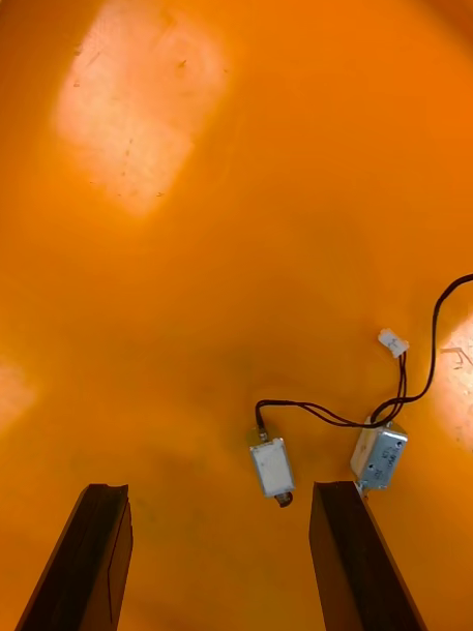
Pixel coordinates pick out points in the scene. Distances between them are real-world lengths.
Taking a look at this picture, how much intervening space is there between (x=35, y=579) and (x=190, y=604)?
0.059 meters

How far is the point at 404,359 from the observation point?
0.437ft

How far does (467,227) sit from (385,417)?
0.066m

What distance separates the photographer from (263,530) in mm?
150

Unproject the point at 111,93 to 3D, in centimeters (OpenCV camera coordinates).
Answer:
(-3.4, -6.1, 10.9)

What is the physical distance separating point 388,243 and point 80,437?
117mm

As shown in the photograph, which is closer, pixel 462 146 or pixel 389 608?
pixel 389 608

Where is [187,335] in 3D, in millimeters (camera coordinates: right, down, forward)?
(-15, 6, 128)

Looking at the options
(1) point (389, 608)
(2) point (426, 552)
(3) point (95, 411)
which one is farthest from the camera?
(2) point (426, 552)

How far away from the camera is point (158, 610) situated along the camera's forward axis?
156 mm

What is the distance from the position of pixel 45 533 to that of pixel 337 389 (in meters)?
0.115

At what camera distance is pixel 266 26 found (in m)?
0.107

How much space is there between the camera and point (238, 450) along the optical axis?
0.461 feet

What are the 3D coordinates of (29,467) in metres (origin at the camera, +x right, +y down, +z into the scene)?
(-0.070, 0.052, 0.137)

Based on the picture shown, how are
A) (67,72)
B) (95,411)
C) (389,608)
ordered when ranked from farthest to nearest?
(95,411) > (67,72) > (389,608)

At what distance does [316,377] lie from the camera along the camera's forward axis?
5.32 inches

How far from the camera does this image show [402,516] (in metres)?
0.152

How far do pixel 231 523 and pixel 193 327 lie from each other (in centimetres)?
7.6

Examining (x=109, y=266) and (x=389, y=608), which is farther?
(x=109, y=266)

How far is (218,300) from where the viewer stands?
12.6cm

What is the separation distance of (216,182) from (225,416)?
75 mm

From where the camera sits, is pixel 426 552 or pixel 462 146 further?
pixel 426 552

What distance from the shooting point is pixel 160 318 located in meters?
0.126
